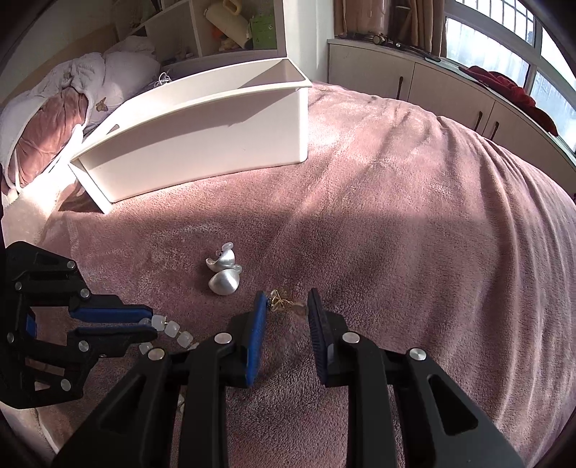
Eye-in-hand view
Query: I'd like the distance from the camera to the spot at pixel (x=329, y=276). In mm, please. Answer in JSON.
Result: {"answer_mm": 153}
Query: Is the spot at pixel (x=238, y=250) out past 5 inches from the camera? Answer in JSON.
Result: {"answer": true}
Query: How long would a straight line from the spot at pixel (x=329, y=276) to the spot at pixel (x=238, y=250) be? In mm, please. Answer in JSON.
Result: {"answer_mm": 76}
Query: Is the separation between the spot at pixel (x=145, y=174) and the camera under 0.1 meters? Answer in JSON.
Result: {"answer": false}
